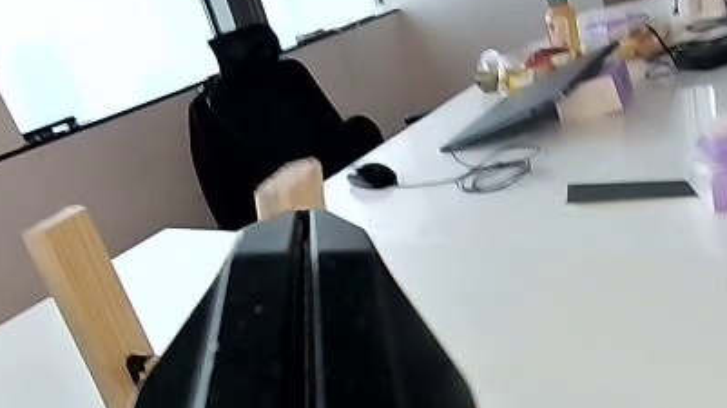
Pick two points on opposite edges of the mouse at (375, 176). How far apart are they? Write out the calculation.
Actual size ≈ 8.4 cm
Edges: (348, 176), (396, 176)
Size in pixels = 396 − 348 = 48 px
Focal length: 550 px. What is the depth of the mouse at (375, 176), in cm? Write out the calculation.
Depth = focal length × actual size / size in pixels = 550 × 8.4 / 48 = 96.2 cm
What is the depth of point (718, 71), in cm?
91.5
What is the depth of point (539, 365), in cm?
41.7
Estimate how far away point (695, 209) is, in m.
0.552
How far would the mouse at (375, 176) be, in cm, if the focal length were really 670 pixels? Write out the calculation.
Depth = focal length × actual size / size in pixels = 670 × 8.4 / 48 = 117.2 cm
